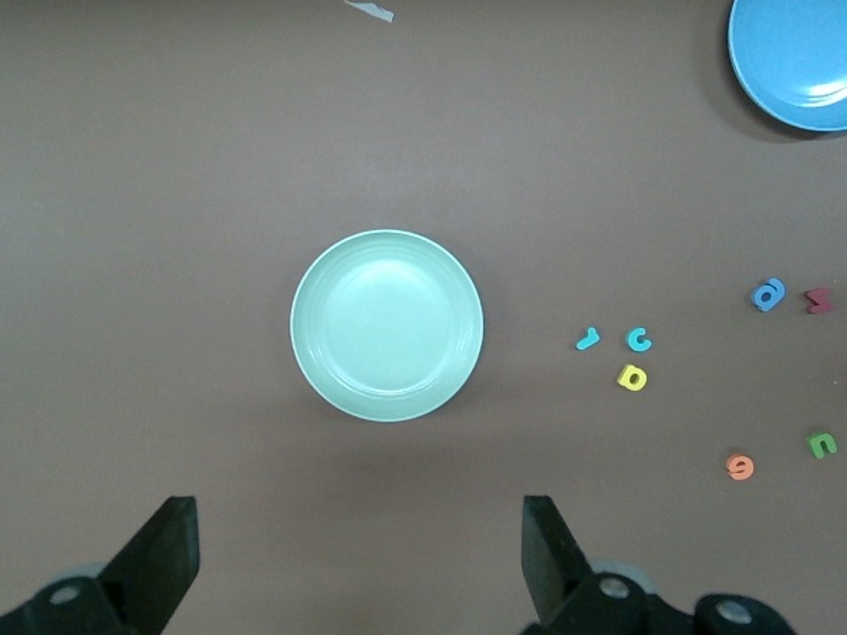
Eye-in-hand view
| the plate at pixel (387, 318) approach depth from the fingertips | 0.419 m |
